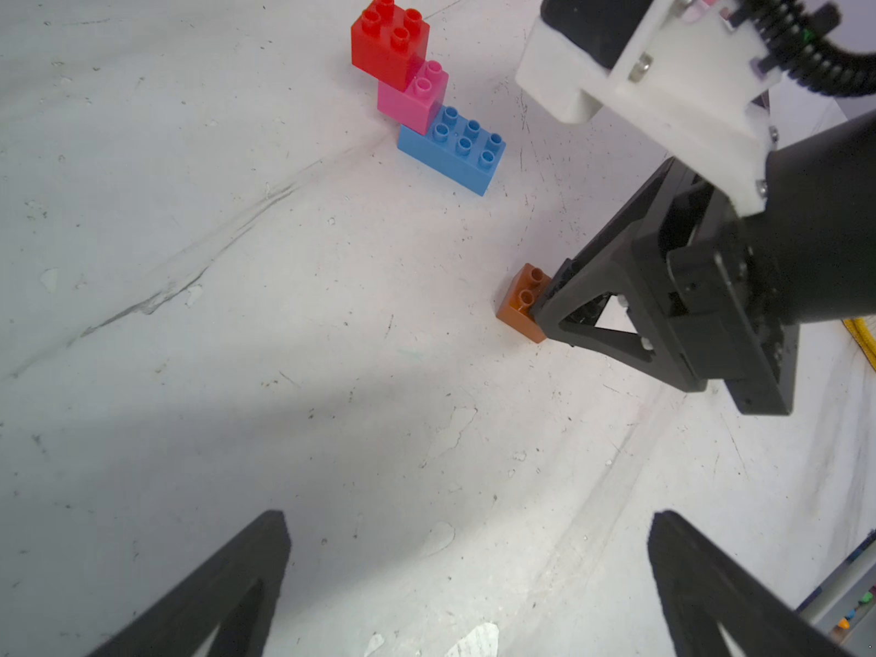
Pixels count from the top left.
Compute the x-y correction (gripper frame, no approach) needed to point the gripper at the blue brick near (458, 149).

0.010 metres left / 0.075 metres up

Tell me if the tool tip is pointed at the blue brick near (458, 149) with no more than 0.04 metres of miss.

No

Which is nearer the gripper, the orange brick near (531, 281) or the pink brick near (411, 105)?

The orange brick

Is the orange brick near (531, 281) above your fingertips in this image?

Yes

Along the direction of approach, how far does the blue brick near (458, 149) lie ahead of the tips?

0.187 metres

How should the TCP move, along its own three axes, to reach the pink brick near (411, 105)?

0.036 metres left / 0.097 metres up / 0.178 metres forward

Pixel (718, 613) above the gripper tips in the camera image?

No

